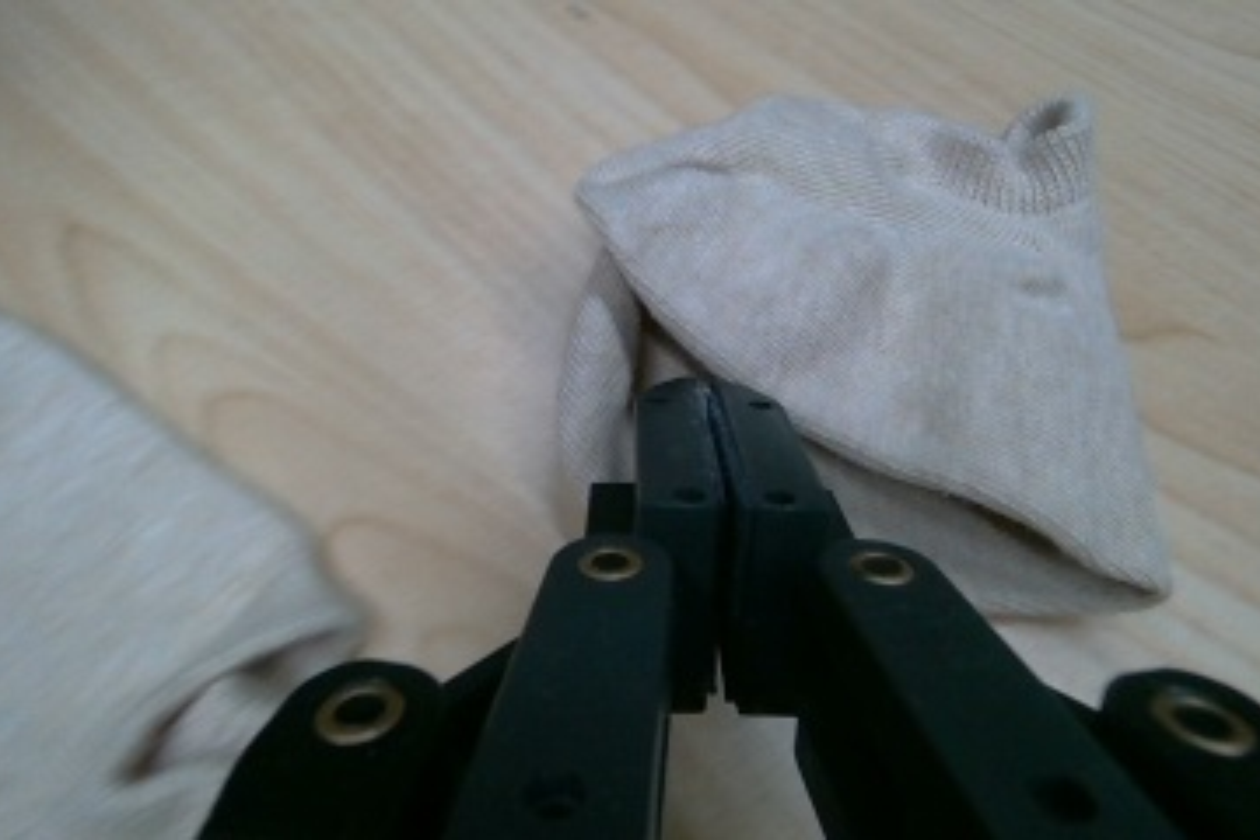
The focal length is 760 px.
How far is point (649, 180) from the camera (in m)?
0.12
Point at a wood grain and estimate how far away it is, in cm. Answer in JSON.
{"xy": [246, 187], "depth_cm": 13.8}
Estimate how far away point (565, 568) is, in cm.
6.9
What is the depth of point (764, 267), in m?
0.11
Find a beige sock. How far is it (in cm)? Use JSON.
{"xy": [848, 264], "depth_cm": 11.3}
